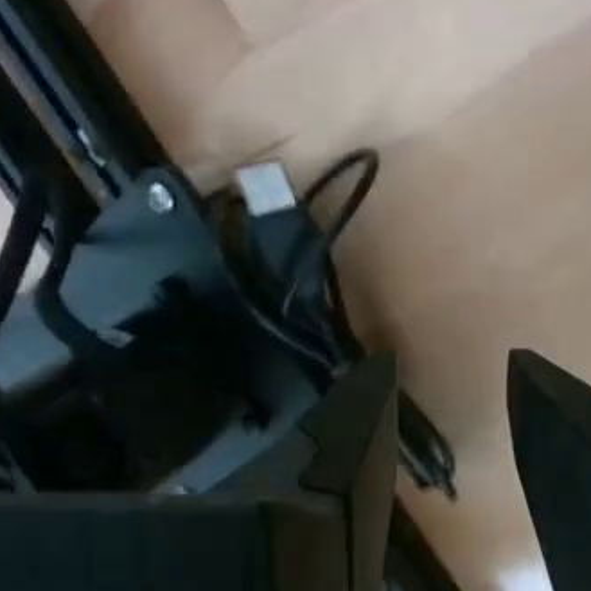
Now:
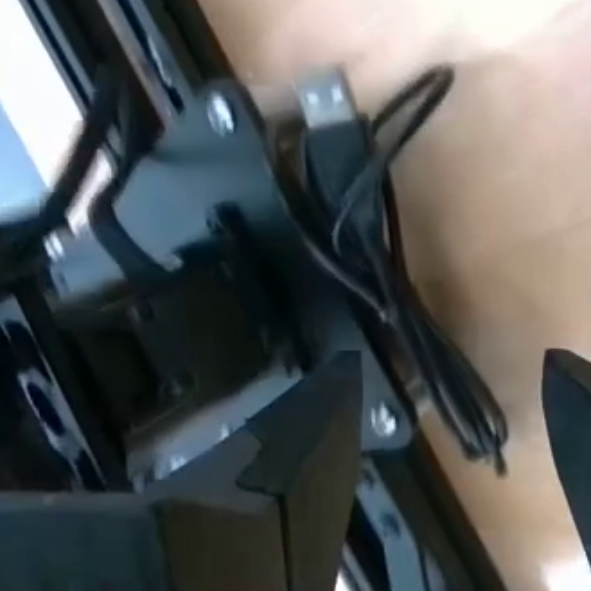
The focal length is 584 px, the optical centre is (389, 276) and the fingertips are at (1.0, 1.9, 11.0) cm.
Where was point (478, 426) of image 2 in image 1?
[427, 460]
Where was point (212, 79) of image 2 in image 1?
[149, 167]
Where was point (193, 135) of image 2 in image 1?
[132, 218]
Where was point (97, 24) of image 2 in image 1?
[22, 115]
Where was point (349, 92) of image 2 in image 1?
[289, 178]
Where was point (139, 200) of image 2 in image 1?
[81, 281]
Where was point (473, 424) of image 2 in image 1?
[422, 459]
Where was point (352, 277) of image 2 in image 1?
[302, 343]
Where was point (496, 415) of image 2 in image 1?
[443, 448]
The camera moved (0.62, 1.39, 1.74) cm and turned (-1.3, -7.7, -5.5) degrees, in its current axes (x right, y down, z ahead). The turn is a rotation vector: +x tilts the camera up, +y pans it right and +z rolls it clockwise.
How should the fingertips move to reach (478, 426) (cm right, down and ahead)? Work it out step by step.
Match in image 1: (427, 460)
Lens distortion: small
Without the rotation = (427, 460) rotated by (1.3, 7.7, 5.5) degrees = (489, 455)
Disparity in y = 455 - 426 = 29 px
Pixels from centre = 455 - 276 = 179 px
Depth = (focal length * move down - pixels from centre * move ahead) / disparity = (584 * 1.39 - 179 * 1.74) / 29 = (811.76 - 311.46) / 29 = 500.3 / 29 = 17.3 cm
Right of the camera = (x - centre x) * depth / focal length = (478 - 389) * 17.3 / 584 = 2.6 cm
Down from the camera = (y - centre y) * depth / focal length = (426 - 276) * 17.3 / 584 = 4.4 cm
From the fingertips = (right, down, depth) - fingertips = (2.6, 4.4, 17.3) - (1.0, 1.9, 11.0) = (1.6, 2.5, 6.3) cm
Would the fingertips close on that exact spot? no
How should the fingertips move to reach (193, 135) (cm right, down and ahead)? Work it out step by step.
Match in image 1: (132, 218)
Lens distortion: small
Without the rotation = (132, 218) rotated by (1.3, 7.7, 5.5) degrees = (227, 188)
Disparity in y = 188 - 135 = 53 px
Pixels from centre = 188 - 276 = -88 px
Depth = (focal length * move down - pixels from centre * move ahead) / disparity = (584 * 1.39 - (-88) * 1.74) / 53 = (811.76 - (-153.12)) / 53 = 964.88 / 53 = 18.2 cm
Right of the camera = (x - centre x) * depth / focal length = (193 - 389) * 18.2 / 584 = -6.1 cm
Down from the camera = (y - centre y) * depth / focal length = (135 - 276) * 18.2 / 584 = -4.4 cm
From the fingertips = (right, down, depth) - fingertips = (-6.1, -4.4, 18.2) - (1.0, 1.9, 11.0) = (-7.1, -6.3, 7.2) cm
Would the fingertips close on that exact spot? no
